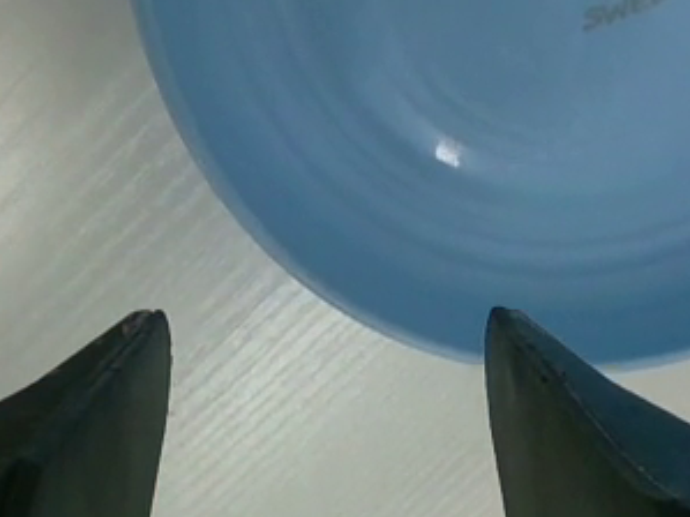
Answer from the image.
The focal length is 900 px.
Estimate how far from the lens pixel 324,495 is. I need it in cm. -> 23.9 cm
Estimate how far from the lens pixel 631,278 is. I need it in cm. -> 21.2 cm
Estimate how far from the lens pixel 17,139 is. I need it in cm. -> 18.1 cm
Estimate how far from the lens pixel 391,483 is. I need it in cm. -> 24.1 cm
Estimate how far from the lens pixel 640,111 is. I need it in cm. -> 20.5 cm
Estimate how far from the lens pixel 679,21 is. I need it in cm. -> 19.6 cm
